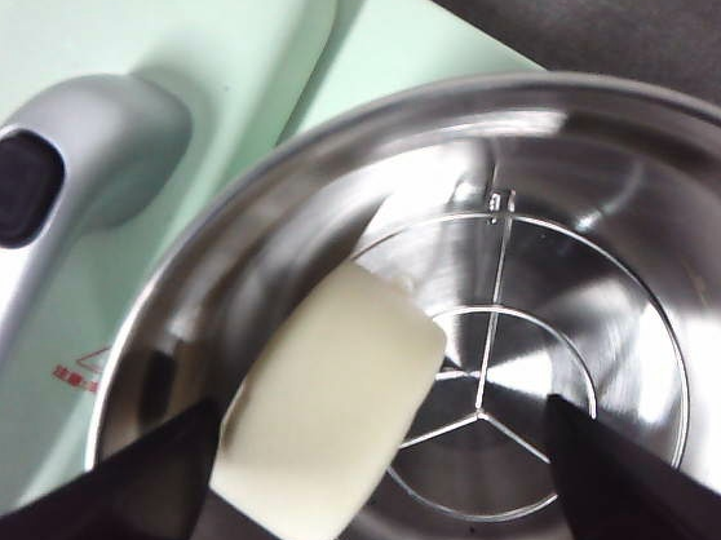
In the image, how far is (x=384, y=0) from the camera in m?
0.181

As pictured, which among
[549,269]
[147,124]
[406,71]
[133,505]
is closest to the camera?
[133,505]

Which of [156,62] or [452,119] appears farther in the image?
[156,62]

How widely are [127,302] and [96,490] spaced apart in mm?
82

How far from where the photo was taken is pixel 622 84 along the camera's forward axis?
9.3 centimetres

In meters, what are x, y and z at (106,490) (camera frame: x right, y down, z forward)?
(-0.037, 0.032, 0.086)

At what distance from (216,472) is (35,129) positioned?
0.078 m

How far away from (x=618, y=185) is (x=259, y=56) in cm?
9.3

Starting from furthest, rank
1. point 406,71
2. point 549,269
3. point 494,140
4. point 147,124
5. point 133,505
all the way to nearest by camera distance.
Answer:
point 406,71, point 549,269, point 147,124, point 494,140, point 133,505

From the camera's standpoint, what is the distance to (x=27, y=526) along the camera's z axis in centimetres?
7.7

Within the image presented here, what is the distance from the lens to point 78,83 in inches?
5.05

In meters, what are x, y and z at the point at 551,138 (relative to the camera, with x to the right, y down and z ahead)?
(0.038, -0.026, 0.115)

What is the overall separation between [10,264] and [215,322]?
0.136 ft

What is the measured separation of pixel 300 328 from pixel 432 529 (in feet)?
0.318

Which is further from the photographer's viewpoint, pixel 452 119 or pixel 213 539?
pixel 213 539

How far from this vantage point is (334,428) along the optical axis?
4.57 inches

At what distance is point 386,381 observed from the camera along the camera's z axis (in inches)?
4.68

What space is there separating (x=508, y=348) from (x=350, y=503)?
7.2cm

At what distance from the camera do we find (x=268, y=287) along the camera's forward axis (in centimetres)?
13.4

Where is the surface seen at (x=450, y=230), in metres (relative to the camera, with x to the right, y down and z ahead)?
(0.024, -0.011, 0.157)

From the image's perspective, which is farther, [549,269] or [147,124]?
[549,269]

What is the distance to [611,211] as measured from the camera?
0.136 m

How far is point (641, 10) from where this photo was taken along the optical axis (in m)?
0.219
